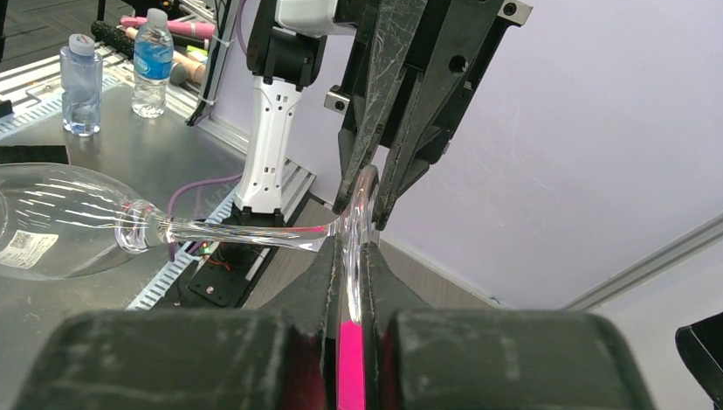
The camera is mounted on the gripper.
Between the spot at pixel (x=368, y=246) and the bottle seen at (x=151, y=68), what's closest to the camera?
the spot at pixel (x=368, y=246)
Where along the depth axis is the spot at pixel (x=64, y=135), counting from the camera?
67 centimetres
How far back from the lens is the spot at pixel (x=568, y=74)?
65 centimetres
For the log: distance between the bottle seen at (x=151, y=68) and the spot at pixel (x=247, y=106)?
20 centimetres
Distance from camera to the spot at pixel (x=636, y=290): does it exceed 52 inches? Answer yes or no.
no
